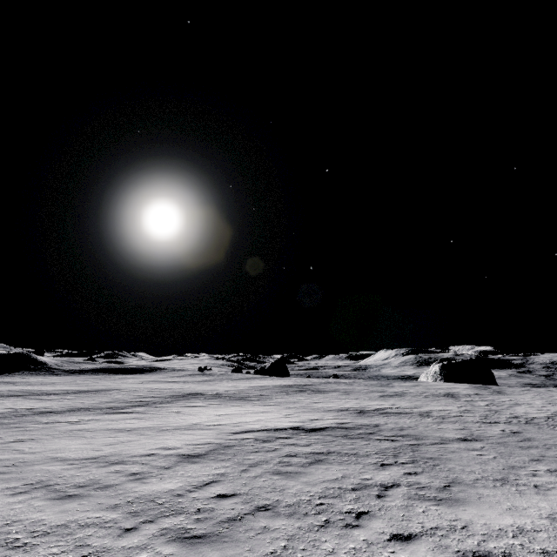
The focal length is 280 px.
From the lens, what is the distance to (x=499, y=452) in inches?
445

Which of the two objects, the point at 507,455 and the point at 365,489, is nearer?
the point at 365,489

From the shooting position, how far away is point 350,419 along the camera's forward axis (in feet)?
61.7

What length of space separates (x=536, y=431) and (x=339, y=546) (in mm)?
17358

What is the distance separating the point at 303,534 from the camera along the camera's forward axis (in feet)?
17.5

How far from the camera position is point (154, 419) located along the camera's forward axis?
1855cm

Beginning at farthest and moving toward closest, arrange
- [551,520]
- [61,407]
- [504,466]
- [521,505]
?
[61,407] → [504,466] → [521,505] → [551,520]

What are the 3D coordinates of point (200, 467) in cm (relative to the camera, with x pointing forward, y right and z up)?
(912, -255, -620)

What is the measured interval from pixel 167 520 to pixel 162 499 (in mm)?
1097

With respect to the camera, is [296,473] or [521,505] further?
[296,473]

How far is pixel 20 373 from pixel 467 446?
8379 cm

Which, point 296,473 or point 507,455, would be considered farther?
point 507,455

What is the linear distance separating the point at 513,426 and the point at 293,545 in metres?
18.8

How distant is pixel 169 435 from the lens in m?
13.9

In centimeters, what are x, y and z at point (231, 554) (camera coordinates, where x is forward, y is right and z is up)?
(472, -80, -468)

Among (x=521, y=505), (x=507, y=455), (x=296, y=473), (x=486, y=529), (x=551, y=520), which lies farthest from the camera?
(x=507, y=455)

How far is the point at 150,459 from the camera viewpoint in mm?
10023

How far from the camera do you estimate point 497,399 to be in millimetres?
31500

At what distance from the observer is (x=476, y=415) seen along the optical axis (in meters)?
20.7

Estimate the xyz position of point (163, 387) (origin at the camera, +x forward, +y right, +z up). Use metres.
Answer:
(41.94, -17.36, -16.45)

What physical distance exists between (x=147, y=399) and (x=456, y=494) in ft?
97.1

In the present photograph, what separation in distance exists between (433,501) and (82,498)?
865 centimetres

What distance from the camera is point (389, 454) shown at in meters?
10.8
